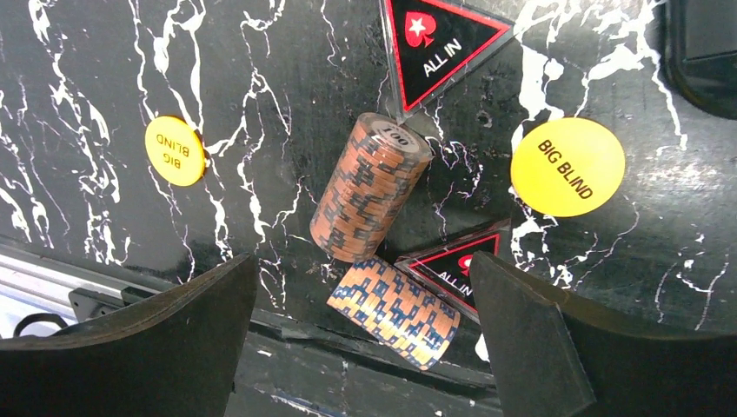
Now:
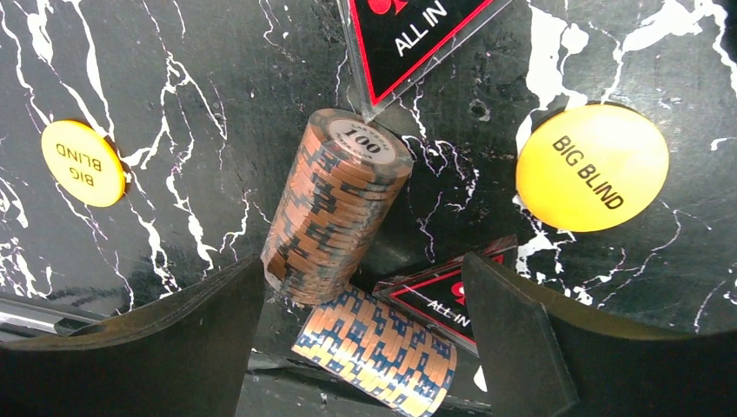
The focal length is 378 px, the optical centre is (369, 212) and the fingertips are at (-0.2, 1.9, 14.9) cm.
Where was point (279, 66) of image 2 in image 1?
[336, 81]
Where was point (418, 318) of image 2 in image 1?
[430, 287]
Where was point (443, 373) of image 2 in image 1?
[447, 329]
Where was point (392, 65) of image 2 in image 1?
[420, 83]
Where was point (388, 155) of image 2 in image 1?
[413, 147]
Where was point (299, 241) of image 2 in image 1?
[343, 208]
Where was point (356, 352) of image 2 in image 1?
[379, 304]
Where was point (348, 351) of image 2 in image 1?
[372, 303]
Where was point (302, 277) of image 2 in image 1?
[342, 237]
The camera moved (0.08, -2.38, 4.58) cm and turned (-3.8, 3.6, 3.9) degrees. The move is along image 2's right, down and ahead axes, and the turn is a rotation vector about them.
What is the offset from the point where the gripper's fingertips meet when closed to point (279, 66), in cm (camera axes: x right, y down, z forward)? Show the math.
Same point in image 1: (336, 81)
Lens distortion: small
Corrected for the turn = (336, 81) rotated by (3.8, -3.6, -3.9) degrees = (301, 54)
Shift in x = 301 - 279 = 22 px
Pixels from centre = 301 - 369 = -68 px
Depth = (focal length × move right - pixels from centre × move ahead) / shift = (378 × 0.08 - (-68) × 4.58) / 22 = (30.24 - (-311.44)) / 22 = 341.68 / 22 = 15.5 cm
Right of the camera = (x - centre x) × depth / focal length = (279 - 369) × 15.5 / 378 = -3.7 cm
Down from the camera = (y - centre y) × depth / focal length = (66 - 212) × 15.5 / 378 = -6.0 cm
From the fingertips = (right, down, depth) - fingertips = (-3.7, -6.0, 15.5) - (-0.2, 1.9, 14.9) = (-3.5, -7.9, 0.6) cm
If I closed now, would that point be between the fingertips? no
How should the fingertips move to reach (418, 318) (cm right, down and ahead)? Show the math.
Same point in image 1: (430, 287)
Lens distortion: small
Corrected for the turn = (430, 287) rotated by (3.8, -3.6, -3.9) degrees = (409, 257)
Shift in y = 257 - 318 = -61 px
Pixels from centre = 257 - 212 = 45 px
Depth = (focal length × move down - pixels from centre × move ahead) / shift = (378 × (-2.38) - 45 × 4.58) / (-61) = (-899.64 - 206.1) / (-61) = -1105.74 / (-61) = 18.1 cm
Right of the camera = (x - centre x) × depth / focal length = (418 - 369) × 18.1 / 378 = 2.3 cm
Down from the camera = (y - centre y) × depth / focal length = (318 - 212) × 18.1 / 378 = 5.1 cm
From the fingertips = (right, down, depth) - fingertips = (2.3, 5.1, 18.1) - (-0.2, 1.9, 14.9) = (2.5, 3.2, 3.2) cm
If I closed now, would that point be between the fingertips? no
